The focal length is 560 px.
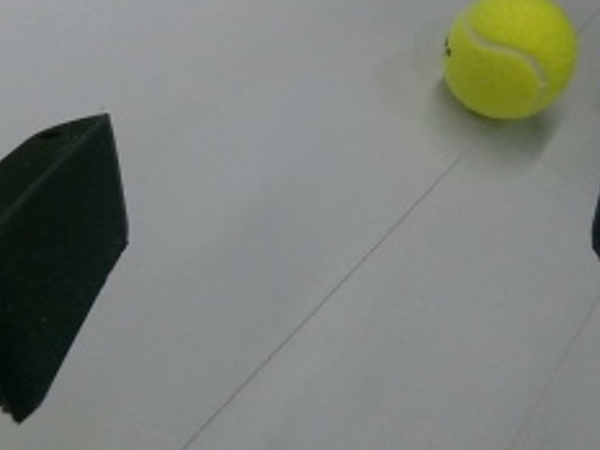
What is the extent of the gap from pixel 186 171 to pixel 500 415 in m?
0.17

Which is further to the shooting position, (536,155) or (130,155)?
(536,155)

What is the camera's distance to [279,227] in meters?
0.26

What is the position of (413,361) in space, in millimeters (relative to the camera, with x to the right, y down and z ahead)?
(47, 56, 230)

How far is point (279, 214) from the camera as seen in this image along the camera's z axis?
0.849 ft

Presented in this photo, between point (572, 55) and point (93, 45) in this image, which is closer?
point (572, 55)

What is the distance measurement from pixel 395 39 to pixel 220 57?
10.7 centimetres

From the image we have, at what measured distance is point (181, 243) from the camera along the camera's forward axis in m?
0.24

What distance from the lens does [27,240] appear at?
2.87 inches

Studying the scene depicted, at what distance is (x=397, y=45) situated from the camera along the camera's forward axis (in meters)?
0.33

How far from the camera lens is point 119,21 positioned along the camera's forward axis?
0.31 m

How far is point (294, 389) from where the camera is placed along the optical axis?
219mm

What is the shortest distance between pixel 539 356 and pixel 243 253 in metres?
0.14

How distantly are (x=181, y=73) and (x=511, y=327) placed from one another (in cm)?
20.7

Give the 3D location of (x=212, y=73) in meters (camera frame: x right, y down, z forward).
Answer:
(-0.047, -0.082, 0.299)

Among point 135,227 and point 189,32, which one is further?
point 189,32

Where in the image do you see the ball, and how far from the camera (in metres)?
(511, 52), 0.256 metres

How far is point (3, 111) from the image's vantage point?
0.890ft
